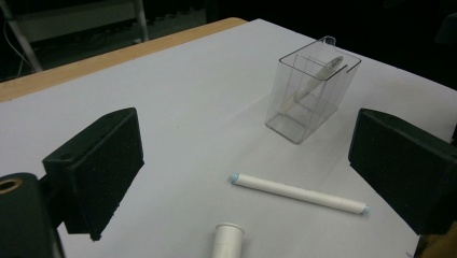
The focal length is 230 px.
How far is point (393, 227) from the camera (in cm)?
24.0
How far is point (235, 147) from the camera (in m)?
0.308
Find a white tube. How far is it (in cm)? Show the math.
Position in the image: (330, 201)
Edges: (230, 177), (369, 210)
Size in pixels = sqrt((369 - 230)^2 + (210 - 177)^2) = 143 px
Physical size ≈ 15.1 cm
Depth = focal length * physical size / size in pixels = 230 * 15.1 / 143 = 24.3 cm
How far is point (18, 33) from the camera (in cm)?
130.5
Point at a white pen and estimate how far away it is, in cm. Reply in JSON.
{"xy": [329, 68], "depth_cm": 24.1}
